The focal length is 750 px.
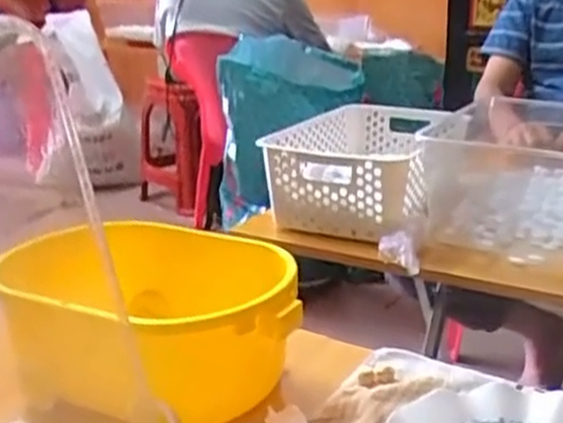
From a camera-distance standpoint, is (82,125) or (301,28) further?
(82,125)

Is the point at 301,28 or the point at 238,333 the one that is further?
the point at 301,28

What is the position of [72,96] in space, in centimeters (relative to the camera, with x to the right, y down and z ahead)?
(-75.0, -41.2, 286.7)

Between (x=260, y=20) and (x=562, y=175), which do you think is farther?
(x=260, y=20)

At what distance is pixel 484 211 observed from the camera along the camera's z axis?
0.978 metres

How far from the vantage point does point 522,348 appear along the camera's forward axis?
157.8 centimetres

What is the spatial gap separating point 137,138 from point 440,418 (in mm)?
2532

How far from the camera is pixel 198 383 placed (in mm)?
516

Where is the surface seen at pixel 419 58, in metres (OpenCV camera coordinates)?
(0.349, -0.383, 1.885)

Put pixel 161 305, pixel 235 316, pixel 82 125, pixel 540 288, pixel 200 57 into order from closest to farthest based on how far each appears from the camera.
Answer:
1. pixel 235 316
2. pixel 161 305
3. pixel 540 288
4. pixel 200 57
5. pixel 82 125

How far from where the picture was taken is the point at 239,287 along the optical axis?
2.162 feet

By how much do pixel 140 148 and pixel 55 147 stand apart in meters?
0.294

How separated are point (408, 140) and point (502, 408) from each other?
0.666 m

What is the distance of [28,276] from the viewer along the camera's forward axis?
21.93 inches

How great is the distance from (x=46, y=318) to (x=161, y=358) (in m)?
0.099

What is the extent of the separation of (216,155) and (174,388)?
1.734 meters

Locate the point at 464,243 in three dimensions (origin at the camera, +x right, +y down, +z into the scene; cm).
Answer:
(22.8, 4.0, 91.1)

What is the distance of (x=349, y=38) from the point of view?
2647 millimetres

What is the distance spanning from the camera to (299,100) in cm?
166.4

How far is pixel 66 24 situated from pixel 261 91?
4.580 feet

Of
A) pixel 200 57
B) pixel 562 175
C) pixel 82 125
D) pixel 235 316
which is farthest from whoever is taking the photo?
pixel 82 125

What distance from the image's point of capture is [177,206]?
268.5cm

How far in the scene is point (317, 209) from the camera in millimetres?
933
